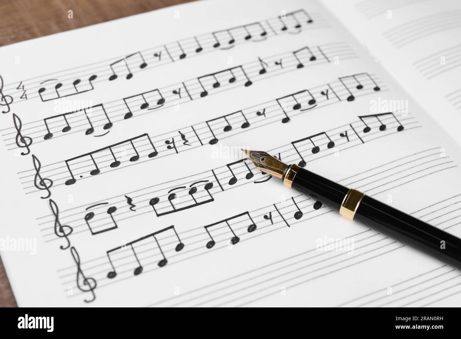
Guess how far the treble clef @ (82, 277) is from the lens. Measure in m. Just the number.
0.252
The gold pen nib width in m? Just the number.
0.008
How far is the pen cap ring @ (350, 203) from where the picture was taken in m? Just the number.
0.267
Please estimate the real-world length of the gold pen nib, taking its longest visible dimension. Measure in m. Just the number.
0.020
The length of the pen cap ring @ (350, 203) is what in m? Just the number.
0.012
